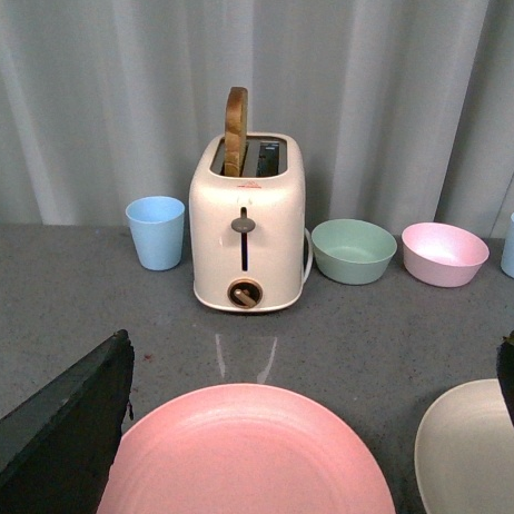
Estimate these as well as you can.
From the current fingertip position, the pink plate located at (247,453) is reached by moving 3.2cm to the left, 27.4cm down and 17.0cm forward.
